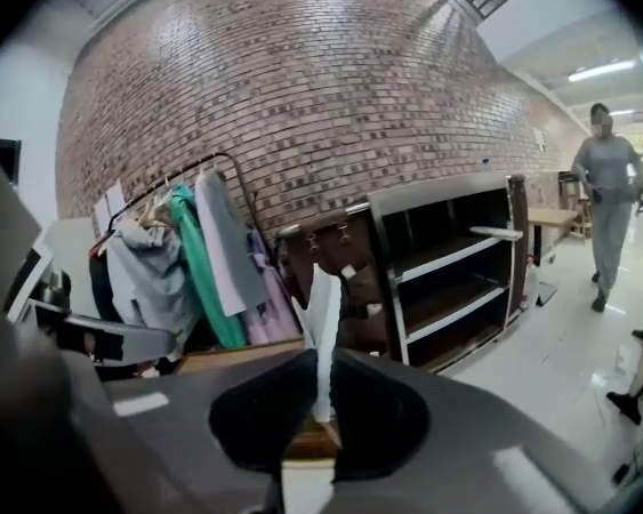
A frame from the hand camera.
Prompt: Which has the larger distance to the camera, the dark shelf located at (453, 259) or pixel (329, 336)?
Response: The dark shelf located at (453, 259) is deeper.

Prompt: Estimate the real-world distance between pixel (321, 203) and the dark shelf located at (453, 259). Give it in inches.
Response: Around 29.3 inches, point to point.

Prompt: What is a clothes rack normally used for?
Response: Hanging up clothes

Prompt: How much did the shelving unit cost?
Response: Can't tell from the photo

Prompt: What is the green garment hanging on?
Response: A clothes rack

